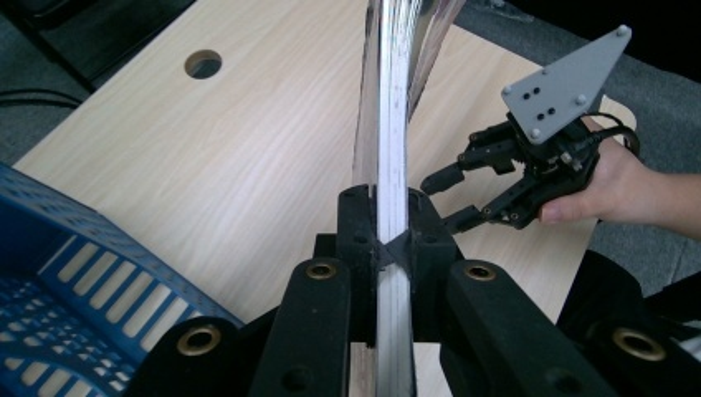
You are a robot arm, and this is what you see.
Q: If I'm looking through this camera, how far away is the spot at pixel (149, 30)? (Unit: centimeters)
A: about 135.4 centimeters
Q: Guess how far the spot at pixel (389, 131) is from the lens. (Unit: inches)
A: about 3.6 inches
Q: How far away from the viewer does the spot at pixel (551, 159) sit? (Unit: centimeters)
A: about 27.4 centimeters
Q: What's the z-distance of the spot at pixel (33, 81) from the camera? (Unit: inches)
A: about 50.6 inches
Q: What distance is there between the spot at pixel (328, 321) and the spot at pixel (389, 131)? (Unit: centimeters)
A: about 5.1 centimeters
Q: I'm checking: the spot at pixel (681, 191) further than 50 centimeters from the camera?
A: no
